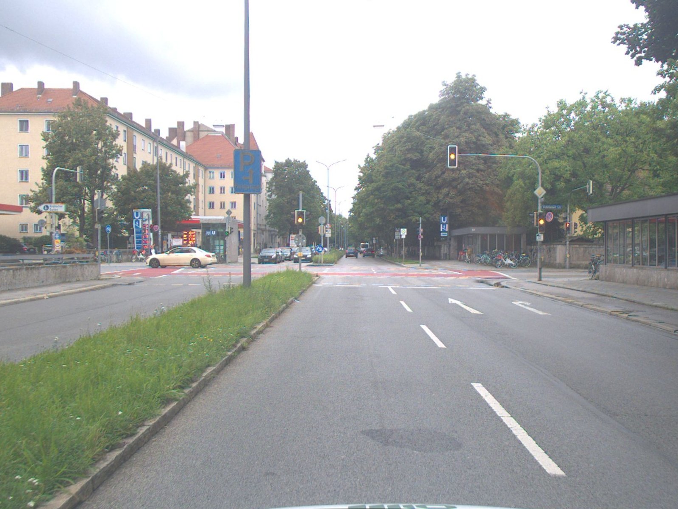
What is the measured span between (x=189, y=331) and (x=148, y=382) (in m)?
3.36

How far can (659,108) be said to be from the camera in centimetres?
2757

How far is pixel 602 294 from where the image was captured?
72.3 feet

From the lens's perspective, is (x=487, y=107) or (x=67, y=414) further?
(x=487, y=107)

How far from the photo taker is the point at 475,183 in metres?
70.0

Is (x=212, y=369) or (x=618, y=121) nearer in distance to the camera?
(x=212, y=369)

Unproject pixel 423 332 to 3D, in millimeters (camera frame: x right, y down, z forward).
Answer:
(1536, 1357, 12414)

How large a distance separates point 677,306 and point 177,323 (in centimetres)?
1303

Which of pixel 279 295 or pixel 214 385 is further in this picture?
pixel 279 295

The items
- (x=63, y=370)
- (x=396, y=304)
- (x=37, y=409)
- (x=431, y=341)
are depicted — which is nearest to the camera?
(x=37, y=409)

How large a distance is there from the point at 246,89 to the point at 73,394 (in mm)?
12358

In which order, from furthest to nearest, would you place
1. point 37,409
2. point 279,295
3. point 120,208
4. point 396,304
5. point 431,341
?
point 120,208
point 396,304
point 279,295
point 431,341
point 37,409

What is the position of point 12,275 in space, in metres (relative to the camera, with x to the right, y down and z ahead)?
(-10.82, 0.64, 23.14)

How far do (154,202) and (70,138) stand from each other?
525 inches

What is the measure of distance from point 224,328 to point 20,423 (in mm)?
5249

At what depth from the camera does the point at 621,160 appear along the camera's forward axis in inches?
1961

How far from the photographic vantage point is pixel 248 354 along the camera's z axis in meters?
9.64

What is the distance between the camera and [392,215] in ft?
234

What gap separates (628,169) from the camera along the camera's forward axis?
49.5 metres

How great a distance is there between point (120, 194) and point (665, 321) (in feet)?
230

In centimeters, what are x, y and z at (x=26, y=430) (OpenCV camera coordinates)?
(-192, 103, 430)

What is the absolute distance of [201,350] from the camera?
8138mm

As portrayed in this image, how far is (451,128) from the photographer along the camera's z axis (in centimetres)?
7292
